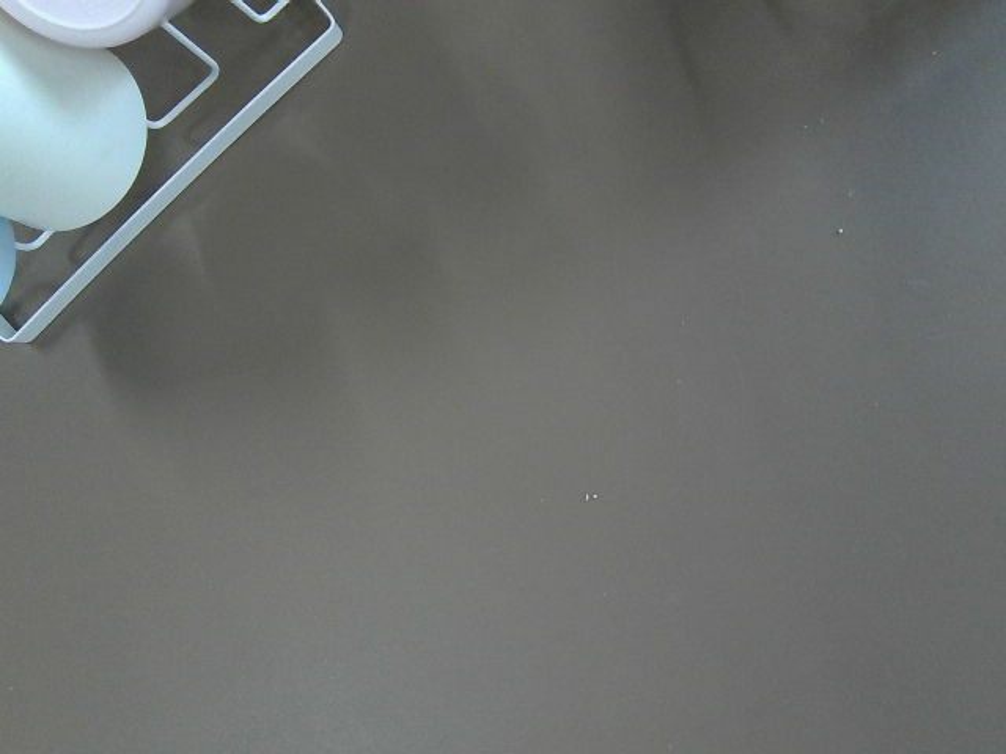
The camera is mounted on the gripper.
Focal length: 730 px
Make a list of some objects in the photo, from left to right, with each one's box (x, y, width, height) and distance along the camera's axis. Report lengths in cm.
1. white cup: [0, 13, 146, 218]; 25.7 cm
2. white dish rack: [0, 0, 343, 342]; 36.0 cm
3. light blue dish: [0, 217, 17, 85]; 29.3 cm

